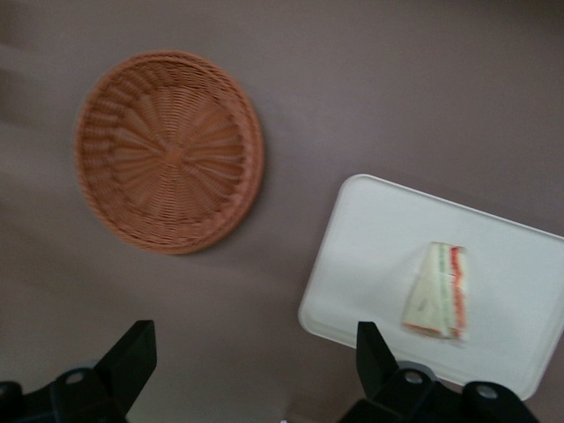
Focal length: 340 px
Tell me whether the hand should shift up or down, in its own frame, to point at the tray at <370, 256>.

down

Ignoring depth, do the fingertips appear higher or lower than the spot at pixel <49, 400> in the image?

higher

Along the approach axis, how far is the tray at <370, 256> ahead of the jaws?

approx. 14.2 inches

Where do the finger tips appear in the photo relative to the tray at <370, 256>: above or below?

below

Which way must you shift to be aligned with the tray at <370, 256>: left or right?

right

